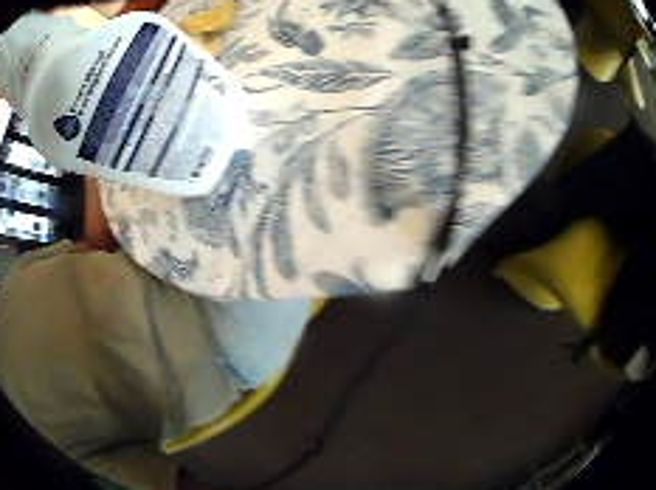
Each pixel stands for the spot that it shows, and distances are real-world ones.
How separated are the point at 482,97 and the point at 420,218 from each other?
0.293ft

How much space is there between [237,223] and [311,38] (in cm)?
17.2

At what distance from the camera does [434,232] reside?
112mm

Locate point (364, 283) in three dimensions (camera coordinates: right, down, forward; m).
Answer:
(0.022, 0.023, 0.127)

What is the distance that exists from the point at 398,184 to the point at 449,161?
3.3 centimetres

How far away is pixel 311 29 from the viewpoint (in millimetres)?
124

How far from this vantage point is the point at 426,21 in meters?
0.096

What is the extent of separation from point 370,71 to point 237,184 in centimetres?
13.2

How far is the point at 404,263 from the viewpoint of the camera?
0.391ft

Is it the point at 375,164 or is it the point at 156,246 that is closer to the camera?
the point at 375,164

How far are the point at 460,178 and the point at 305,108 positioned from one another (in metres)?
0.114

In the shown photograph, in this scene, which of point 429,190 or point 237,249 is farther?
point 237,249

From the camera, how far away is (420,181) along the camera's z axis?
11.2 cm

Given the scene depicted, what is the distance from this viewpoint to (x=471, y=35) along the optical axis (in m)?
0.087

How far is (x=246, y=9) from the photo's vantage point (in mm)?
143

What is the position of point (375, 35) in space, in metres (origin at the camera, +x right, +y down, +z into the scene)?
(0.042, -0.157, 0.110)

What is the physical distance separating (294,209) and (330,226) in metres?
0.028

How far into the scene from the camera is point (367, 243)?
12.4 centimetres

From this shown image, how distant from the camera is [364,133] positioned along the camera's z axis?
0.122 m

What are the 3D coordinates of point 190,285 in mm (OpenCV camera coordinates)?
(-127, 44, 178)

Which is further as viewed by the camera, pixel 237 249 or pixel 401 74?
pixel 237 249
